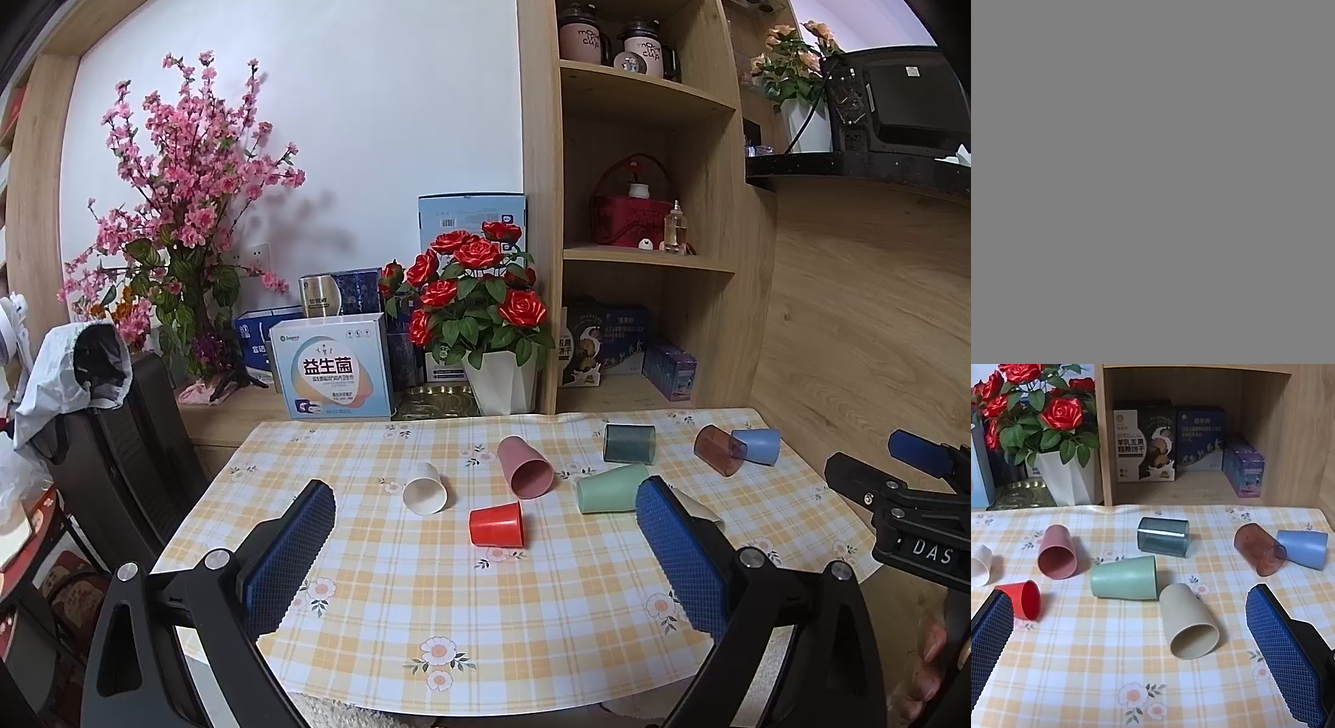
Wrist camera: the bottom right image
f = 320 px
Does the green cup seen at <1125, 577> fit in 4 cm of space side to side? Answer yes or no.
no

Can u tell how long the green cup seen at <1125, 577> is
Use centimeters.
about 10.7 cm

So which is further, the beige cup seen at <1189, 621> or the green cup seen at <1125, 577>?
the green cup

